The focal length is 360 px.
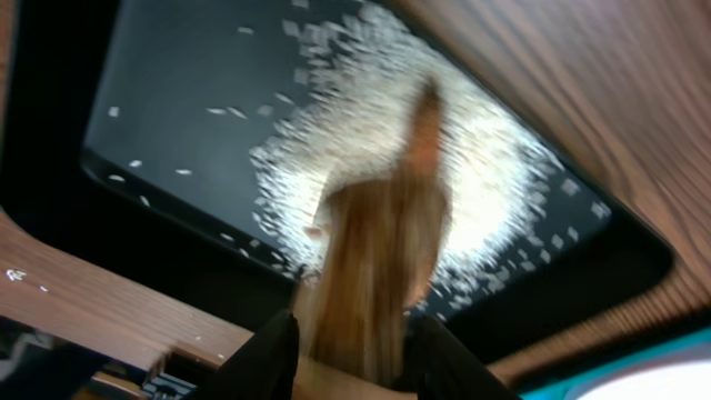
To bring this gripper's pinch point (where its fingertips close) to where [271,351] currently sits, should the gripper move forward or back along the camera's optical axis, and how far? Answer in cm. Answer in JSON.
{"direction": "back", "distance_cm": 2.5}

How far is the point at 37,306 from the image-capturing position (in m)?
0.298

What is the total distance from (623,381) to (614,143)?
200 millimetres

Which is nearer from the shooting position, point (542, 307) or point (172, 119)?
point (172, 119)

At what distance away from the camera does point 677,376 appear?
25.5cm

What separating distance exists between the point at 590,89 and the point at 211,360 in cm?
35.5

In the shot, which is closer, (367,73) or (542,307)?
(367,73)

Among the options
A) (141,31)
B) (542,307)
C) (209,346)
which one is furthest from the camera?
(209,346)

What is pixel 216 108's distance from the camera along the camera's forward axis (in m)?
0.170

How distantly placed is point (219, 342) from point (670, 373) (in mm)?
346

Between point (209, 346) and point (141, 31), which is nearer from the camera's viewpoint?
point (141, 31)

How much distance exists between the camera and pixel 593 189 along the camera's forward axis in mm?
186

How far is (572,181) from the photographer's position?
0.594 feet

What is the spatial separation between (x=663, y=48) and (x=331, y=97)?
13.7 cm

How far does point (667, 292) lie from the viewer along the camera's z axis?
233mm

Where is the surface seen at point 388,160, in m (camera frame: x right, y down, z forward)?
(0.015, -0.020, 0.178)

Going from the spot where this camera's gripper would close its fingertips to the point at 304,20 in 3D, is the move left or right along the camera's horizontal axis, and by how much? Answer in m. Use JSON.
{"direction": "left", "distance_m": 0.020}

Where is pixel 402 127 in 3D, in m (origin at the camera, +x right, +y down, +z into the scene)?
(0.021, -0.034, 0.166)

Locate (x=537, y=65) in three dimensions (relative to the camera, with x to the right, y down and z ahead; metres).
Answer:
(0.076, -0.057, 0.151)

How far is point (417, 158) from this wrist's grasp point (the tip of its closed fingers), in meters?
0.102

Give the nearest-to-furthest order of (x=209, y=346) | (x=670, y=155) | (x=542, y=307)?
(x=670, y=155)
(x=542, y=307)
(x=209, y=346)

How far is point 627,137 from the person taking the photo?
0.168m

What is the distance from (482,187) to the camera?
0.604 feet

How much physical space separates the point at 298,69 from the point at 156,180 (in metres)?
0.108

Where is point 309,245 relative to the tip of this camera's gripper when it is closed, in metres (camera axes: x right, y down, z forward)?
(-0.028, -0.007, 0.126)

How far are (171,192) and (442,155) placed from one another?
0.152 meters

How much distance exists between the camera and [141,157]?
191 millimetres
